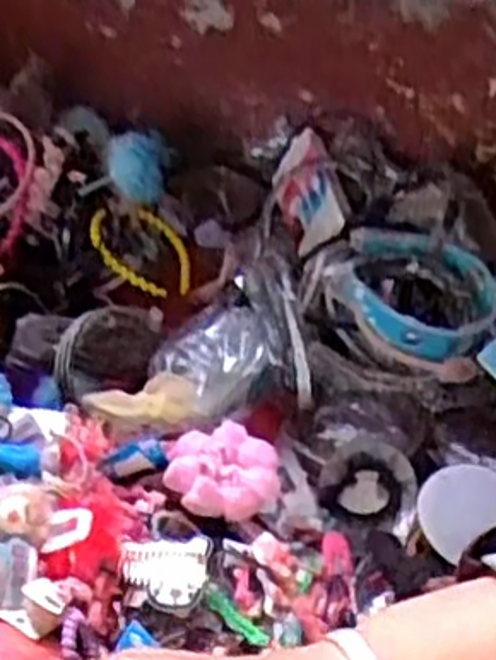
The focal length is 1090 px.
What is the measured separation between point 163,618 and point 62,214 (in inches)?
21.76

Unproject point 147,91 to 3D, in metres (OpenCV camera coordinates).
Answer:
(-0.131, -0.307, 1.475)

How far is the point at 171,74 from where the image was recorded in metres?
1.44

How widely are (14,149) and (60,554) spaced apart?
0.52 metres

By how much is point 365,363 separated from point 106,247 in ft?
1.14

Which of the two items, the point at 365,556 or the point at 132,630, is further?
the point at 365,556

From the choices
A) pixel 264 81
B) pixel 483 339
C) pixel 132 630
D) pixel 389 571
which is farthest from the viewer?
pixel 264 81

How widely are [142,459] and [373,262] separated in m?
0.31

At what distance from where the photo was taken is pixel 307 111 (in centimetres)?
140.6

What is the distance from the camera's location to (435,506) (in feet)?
3.01

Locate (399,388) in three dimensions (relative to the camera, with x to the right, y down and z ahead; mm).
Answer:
(147, 58, 1068)

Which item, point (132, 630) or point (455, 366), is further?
point (455, 366)

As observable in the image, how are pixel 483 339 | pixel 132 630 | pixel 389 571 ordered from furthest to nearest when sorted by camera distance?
pixel 483 339
pixel 389 571
pixel 132 630

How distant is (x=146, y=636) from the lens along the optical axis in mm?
857

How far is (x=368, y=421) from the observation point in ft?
3.75

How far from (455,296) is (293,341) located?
0.17 meters

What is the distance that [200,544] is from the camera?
35.81 inches

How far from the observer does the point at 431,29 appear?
1312mm

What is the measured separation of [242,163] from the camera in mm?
1374

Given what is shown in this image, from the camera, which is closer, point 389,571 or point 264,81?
point 389,571

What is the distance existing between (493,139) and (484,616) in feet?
3.68

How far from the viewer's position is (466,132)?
53.29 inches

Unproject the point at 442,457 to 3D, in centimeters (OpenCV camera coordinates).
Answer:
(18.3, 12.0, 102.7)
